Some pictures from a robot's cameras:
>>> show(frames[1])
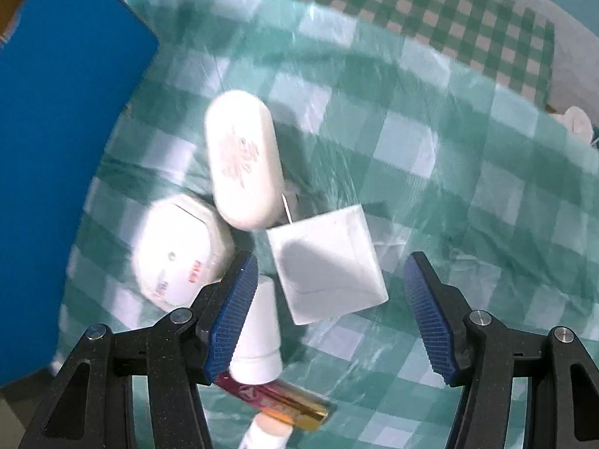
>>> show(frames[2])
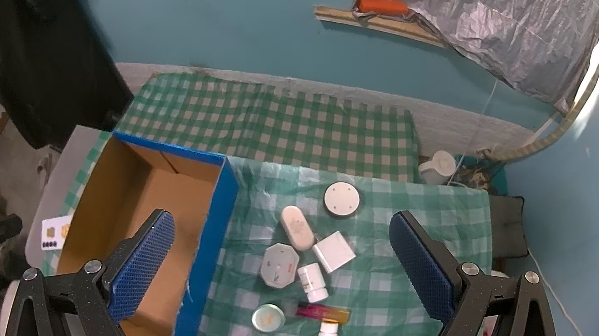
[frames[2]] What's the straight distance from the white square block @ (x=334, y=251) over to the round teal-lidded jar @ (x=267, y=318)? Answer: 14.0 centimetres.
